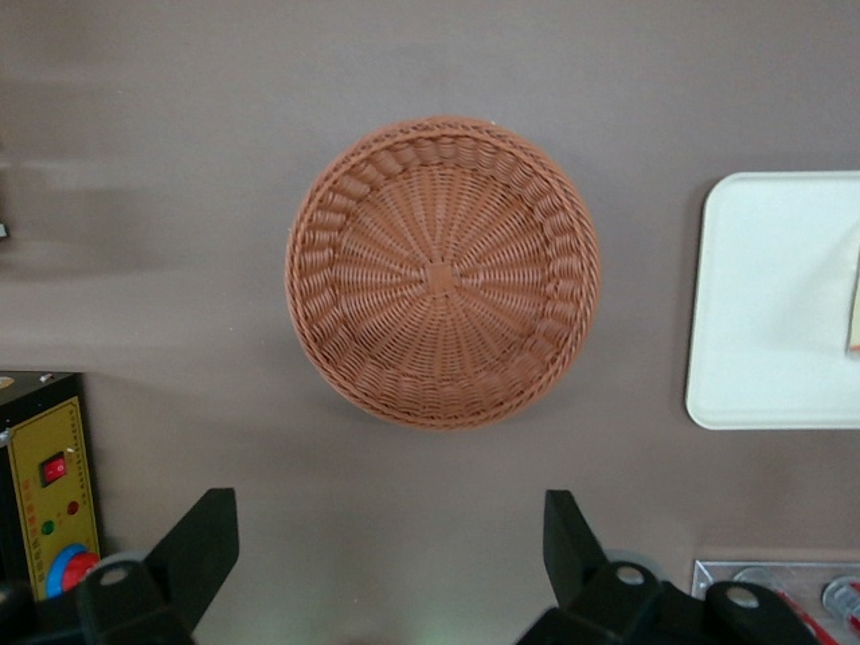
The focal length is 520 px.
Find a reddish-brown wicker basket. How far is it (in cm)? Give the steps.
Location: (444, 265)
Edges: (285, 273), (598, 273)
Size in the image = 598 - 285 = 313 px
Real size ~ 29.1 cm
Distance = focal length * real size / size in the image = 520 * 29.1 / 313 = 48.3 cm
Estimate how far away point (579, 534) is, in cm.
12.0
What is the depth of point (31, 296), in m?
0.555
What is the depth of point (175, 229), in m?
0.536
